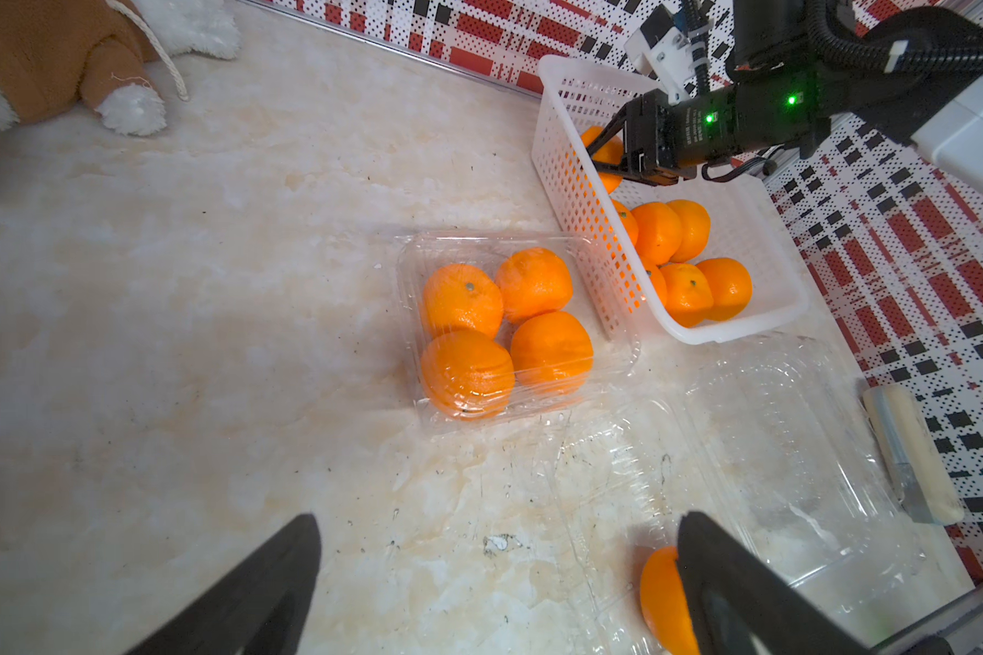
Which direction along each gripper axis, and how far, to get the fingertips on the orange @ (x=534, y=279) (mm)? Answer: Right 33 mm; down 28 mm; forward 250 mm
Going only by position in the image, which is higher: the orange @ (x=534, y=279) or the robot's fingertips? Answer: The orange @ (x=534, y=279)
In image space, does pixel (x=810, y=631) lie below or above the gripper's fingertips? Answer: Below
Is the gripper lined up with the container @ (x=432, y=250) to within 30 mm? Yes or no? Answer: No
